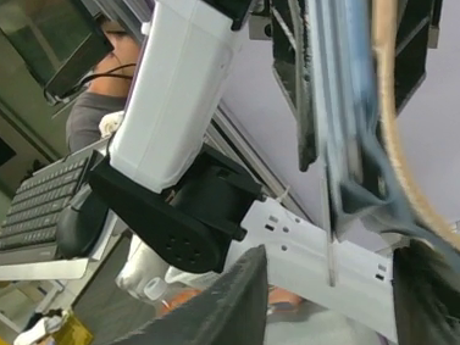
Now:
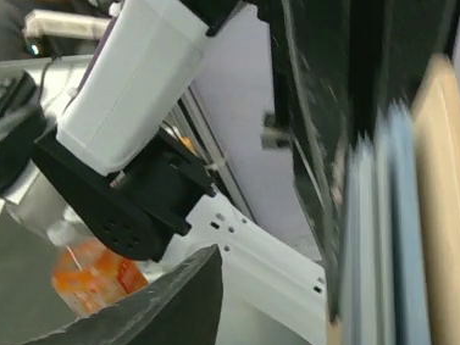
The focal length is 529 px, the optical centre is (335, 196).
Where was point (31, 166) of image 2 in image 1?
[106, 222]
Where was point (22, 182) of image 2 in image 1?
[102, 240]
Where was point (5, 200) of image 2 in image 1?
[89, 258]
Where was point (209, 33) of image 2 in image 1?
moved
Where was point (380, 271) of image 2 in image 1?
moved
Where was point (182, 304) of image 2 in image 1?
on the gripper
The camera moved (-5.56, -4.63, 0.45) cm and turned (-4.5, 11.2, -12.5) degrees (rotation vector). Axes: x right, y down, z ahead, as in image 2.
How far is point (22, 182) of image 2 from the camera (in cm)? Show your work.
In image 1: (102, 240)
Lens distortion: small
Without the rotation = (102, 240) rotated by (4.5, -11.2, 12.5) degrees = (-34, 132)
Parallax in x = -34 − 22 = -56 px
Pixels from centre = -34 − 335 = -369 px
Depth = (focal length × move right − pixels from centre × move ahead) ÷ parallax = (529 × (-5.56) − (-369) × 0.45) ÷ (-56) = (-2941.24 − (-166.05)) ÷ (-56) = -2775.19 ÷ (-56) = 49.6 cm
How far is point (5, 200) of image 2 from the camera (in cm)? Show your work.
In image 1: (89, 258)
Lens distortion: small
Without the rotation = (89, 258) rotated by (4.5, -11.2, 12.5) degrees = (-54, 148)
Parallax in x = -54 − 5 = -59 px
Pixels from centre = -54 − 335 = -389 px
Depth = (focal length × move right − pixels from centre × move ahead) ÷ parallax = (529 × (-5.56) − (-389) × 0.45) ÷ (-59) = (-2941.24 − (-175.05)) ÷ (-59) = -2766.19 ÷ (-59) = 46.9 cm
